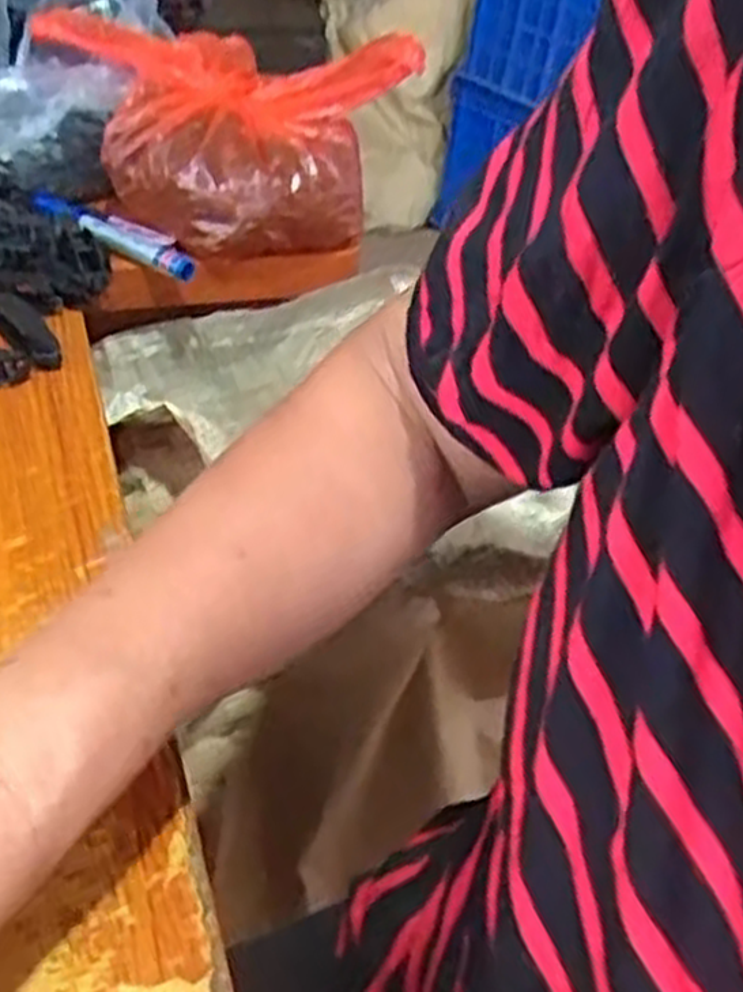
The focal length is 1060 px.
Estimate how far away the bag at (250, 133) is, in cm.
73.2
